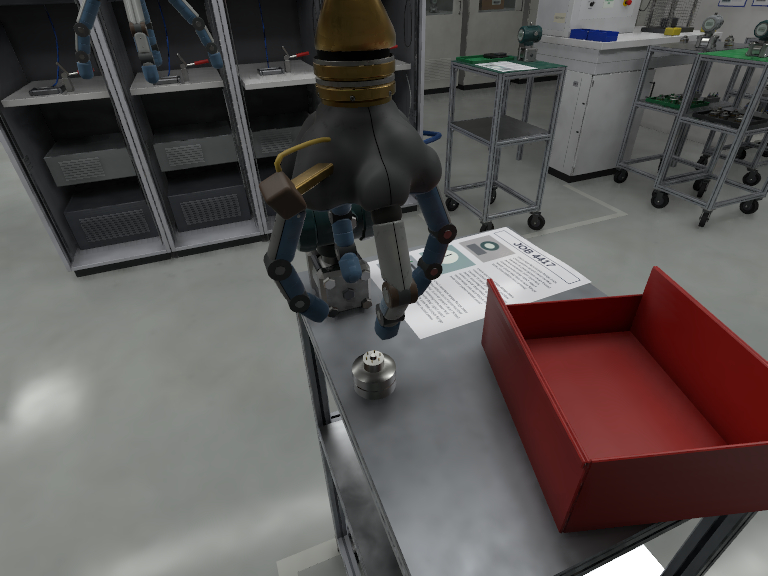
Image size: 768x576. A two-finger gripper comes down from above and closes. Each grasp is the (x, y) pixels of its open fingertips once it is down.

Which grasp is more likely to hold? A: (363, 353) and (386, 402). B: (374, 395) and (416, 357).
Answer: A

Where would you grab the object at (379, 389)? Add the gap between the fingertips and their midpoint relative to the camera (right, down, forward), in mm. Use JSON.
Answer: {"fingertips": [[344, 379], [405, 374]], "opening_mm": 69, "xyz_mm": [-10, 101, 499]}

